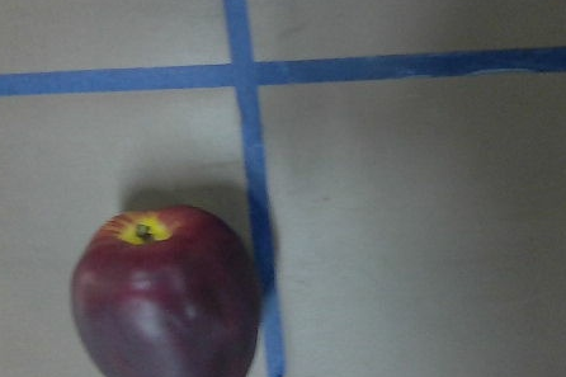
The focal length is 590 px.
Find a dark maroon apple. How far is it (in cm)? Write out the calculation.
Pixel: (165, 288)
Edge pixels: (90, 354), (248, 257)
Apparent size = sqrt((248 - 90)^2 + (354 - 257)^2) = 185 px
Real size: about 7.4 cm
Distance = focal length * real size / apparent size = 590 * 7.4 / 185 = 23.6 cm
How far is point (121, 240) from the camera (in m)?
0.236
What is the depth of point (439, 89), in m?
0.244
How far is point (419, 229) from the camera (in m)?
0.265
